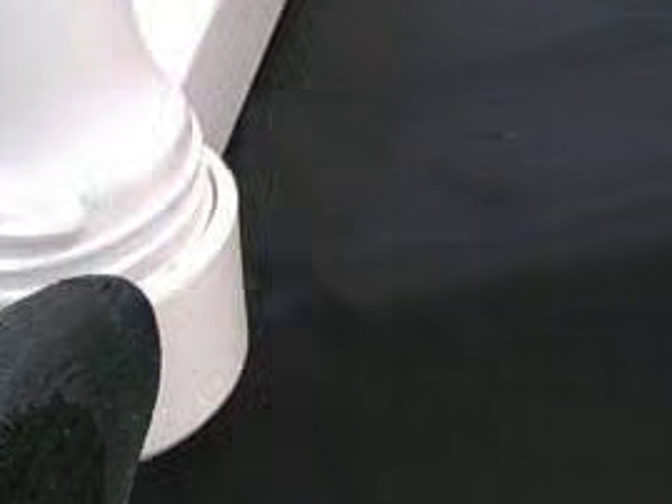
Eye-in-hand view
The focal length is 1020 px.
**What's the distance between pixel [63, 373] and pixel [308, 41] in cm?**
Roughly 24.1 centimetres.

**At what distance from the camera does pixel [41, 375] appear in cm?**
Roughly 7.7 centimetres.

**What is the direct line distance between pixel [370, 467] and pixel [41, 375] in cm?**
Roughly 17.9 centimetres.

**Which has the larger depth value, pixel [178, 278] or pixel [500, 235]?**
Pixel [500, 235].

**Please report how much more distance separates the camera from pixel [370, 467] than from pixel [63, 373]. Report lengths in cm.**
Roughly 16.9 centimetres.

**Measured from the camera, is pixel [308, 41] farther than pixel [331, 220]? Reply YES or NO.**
YES.

